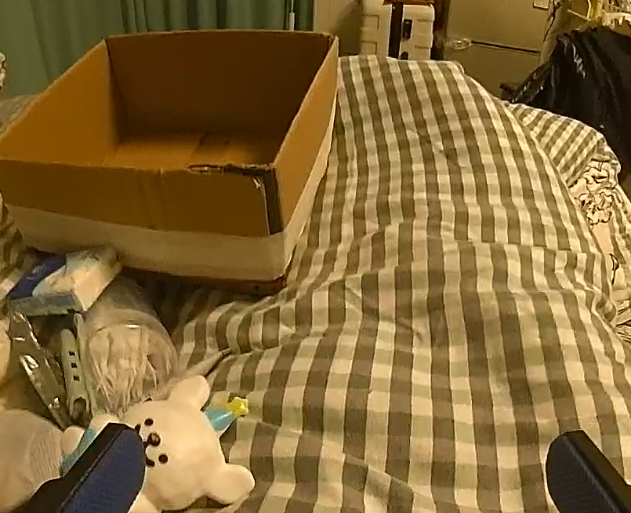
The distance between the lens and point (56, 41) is 149.6 centimetres.
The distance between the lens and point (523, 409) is 18.8 centimetres.
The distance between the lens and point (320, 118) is 32.5 centimetres.
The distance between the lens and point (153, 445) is 14.9 centimetres.
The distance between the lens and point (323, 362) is 21.9 centimetres.
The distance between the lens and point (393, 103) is 41.0 centimetres.
